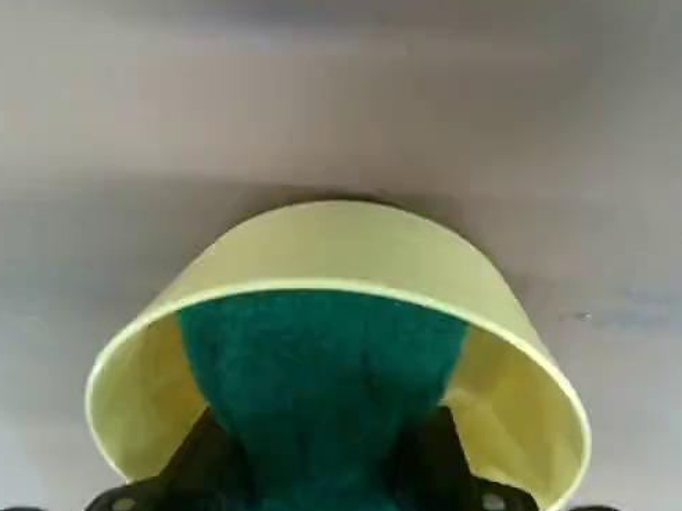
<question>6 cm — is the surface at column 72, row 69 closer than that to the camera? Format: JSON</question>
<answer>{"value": false}</answer>
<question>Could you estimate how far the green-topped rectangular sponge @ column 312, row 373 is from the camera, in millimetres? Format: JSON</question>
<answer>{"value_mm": 118}</answer>
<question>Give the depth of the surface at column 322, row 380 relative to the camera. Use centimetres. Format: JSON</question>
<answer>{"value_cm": 11.8}</answer>
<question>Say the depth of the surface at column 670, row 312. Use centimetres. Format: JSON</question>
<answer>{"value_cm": 14.7}</answer>
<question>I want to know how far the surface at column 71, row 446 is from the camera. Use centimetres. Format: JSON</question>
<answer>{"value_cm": 21.9}</answer>
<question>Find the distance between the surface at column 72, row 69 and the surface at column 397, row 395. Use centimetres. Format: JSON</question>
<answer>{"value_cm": 10.0}</answer>
